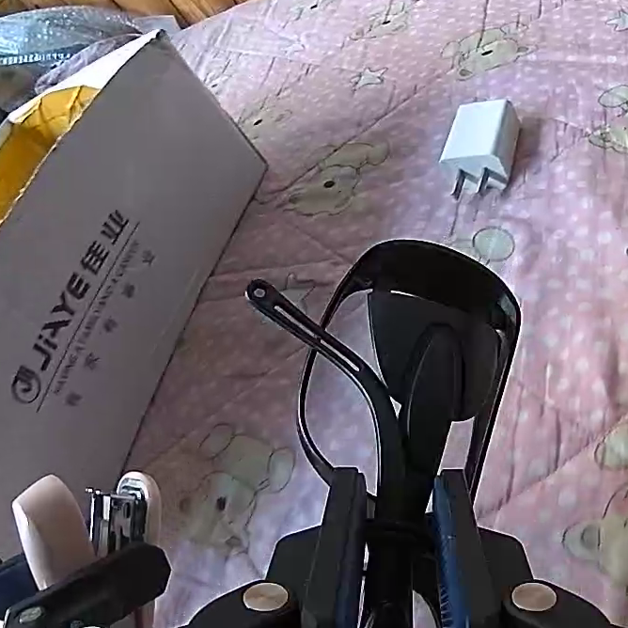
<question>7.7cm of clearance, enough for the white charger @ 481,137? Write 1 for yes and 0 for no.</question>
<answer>1</answer>
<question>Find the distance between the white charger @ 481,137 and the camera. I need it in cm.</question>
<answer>26.2cm.</answer>
